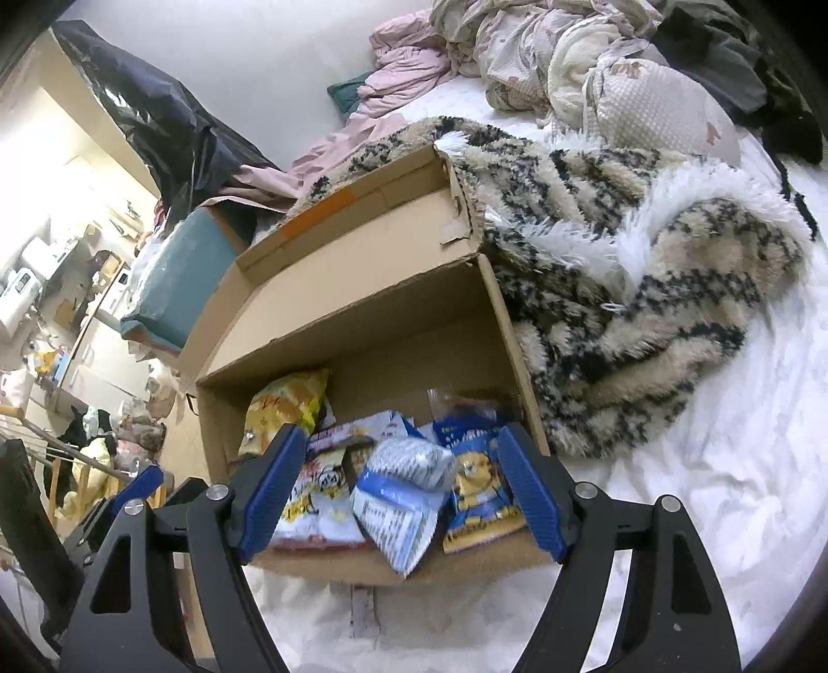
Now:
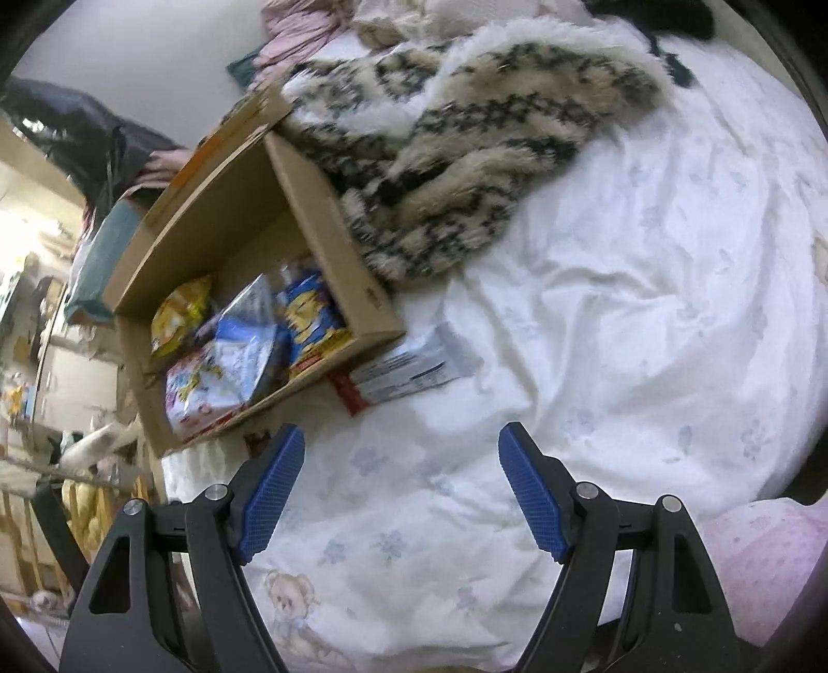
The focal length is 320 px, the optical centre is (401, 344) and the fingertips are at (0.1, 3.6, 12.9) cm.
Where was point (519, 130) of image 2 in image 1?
[710, 311]
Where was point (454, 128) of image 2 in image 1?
[671, 308]
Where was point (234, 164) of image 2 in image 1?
[421, 279]
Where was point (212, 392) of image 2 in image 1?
[324, 516]
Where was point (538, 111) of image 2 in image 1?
[731, 295]
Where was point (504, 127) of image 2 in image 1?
[699, 305]
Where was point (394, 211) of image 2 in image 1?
[591, 386]
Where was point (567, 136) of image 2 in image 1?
[744, 326]
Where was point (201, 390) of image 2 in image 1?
[311, 514]
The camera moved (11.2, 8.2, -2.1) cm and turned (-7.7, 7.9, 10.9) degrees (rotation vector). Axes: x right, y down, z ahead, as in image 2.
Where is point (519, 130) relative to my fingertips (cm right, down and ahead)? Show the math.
Same point in image 1: (710, 311)
Lens distortion: too large to triangulate
Depth by eye ≈ 20.1 cm
Right of the camera ≈ 9.5 cm
Down from the camera ≈ -17.2 cm
Offset = (right, down, depth) - fingertips = (9.5, -17.2, 20.1) - (0.1, 3.6, 12.9) = (9.4, -20.8, 7.2) cm
Is that point where the fingertips would close? no
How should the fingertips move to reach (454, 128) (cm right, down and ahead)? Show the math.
Same point in image 1: (671, 308)
Lens distortion: too large to triangulate
Depth by eye ≈ 19.6 cm
Right of the camera ≈ 3.9 cm
Down from the camera ≈ -16.1 cm
Offset = (right, down, depth) - fingertips = (3.9, -16.1, 19.6) - (0.1, 3.6, 12.9) = (3.8, -19.7, 6.7) cm
Is that point where the fingertips would close? no
